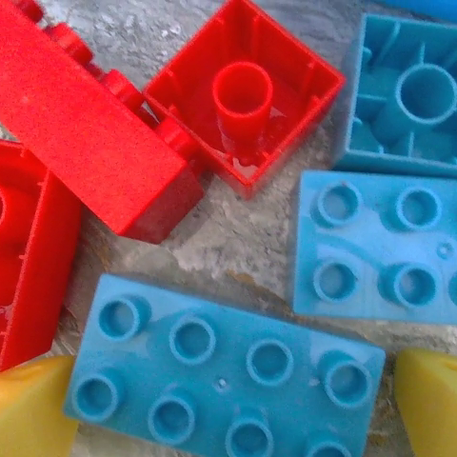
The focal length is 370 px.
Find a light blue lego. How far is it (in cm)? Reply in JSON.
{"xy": [189, 373], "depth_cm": 7.8}
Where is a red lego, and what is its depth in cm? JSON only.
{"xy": [3, 221], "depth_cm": 8.0}
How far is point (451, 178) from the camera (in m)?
0.083
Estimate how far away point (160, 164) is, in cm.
7.1
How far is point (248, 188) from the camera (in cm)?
8.4
